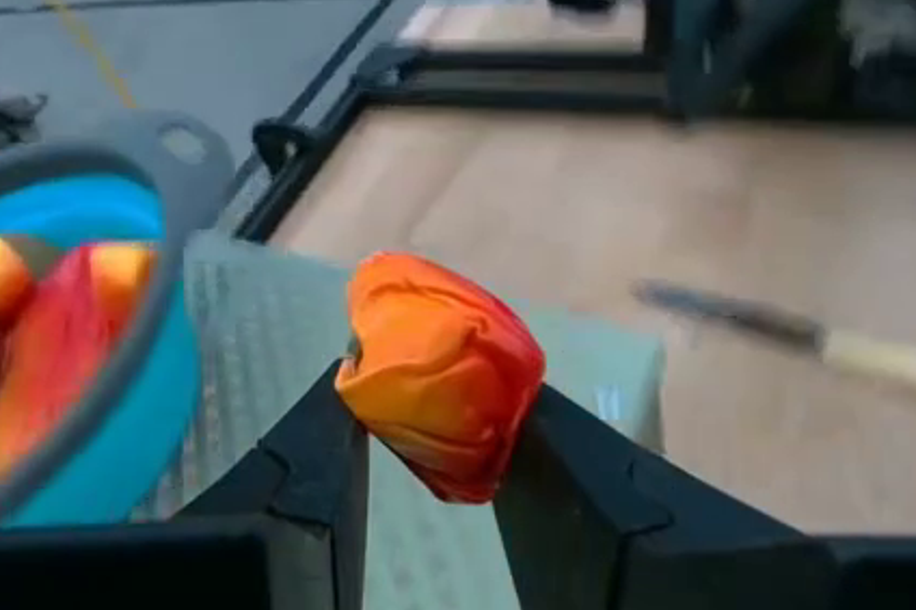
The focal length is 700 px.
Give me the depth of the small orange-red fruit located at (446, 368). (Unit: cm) It's roughly 8.4 cm from the lens.
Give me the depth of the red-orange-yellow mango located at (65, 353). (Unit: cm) It's roughly 24.1 cm from the lens.
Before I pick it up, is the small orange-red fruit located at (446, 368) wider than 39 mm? no
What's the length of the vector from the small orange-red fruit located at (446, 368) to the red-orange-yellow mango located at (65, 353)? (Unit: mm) Around 195 mm.
